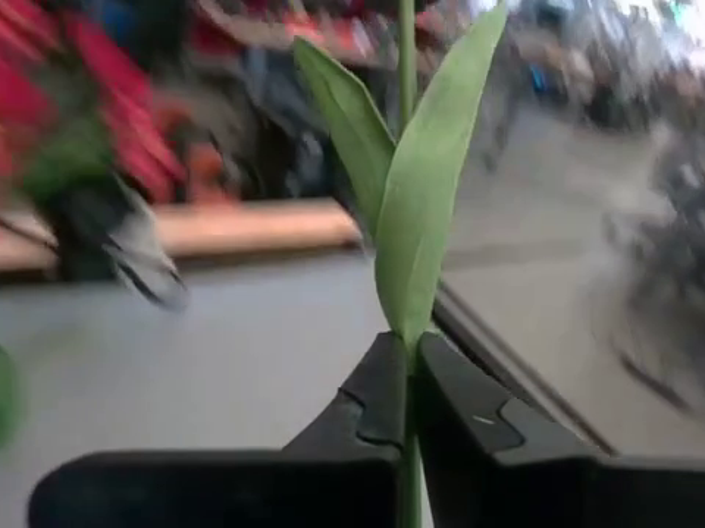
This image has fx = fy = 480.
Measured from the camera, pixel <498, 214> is 128 inches away.
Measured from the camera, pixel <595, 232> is 133 inches away.
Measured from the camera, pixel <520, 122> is 173 inches away.
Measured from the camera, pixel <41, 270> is 19 inches away.
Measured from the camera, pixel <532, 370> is 76 inches away.
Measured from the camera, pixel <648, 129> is 150 inches away.
